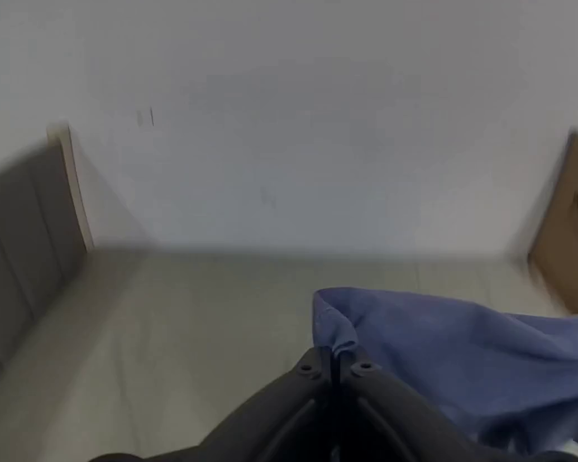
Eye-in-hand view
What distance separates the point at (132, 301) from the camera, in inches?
28.0

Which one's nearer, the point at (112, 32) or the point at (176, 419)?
point at (176, 419)

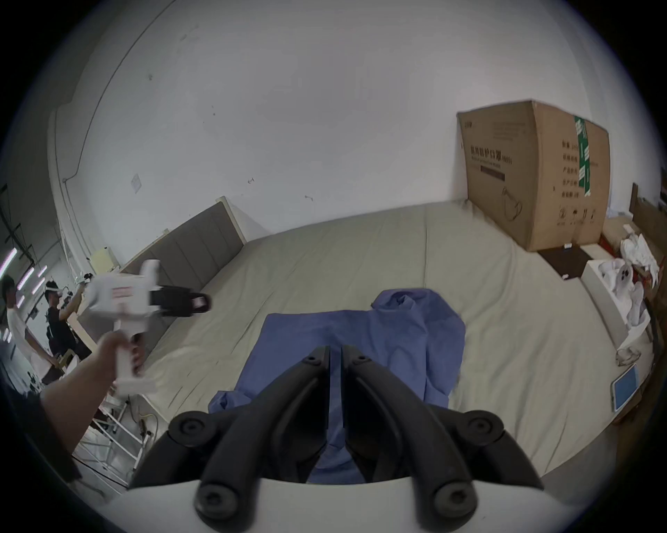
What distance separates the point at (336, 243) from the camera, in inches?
34.3

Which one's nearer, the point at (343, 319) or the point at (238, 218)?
point at (343, 319)

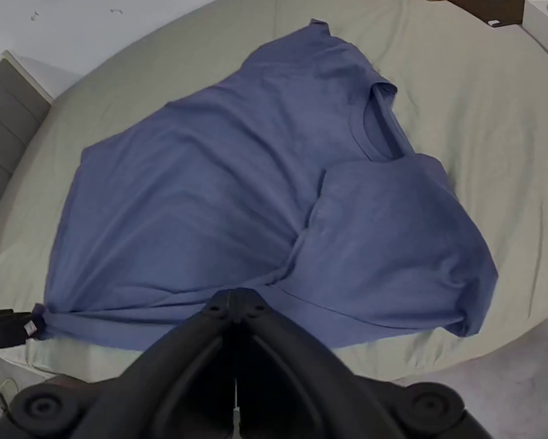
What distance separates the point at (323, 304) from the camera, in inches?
10.6

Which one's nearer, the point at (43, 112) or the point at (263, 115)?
point at (263, 115)

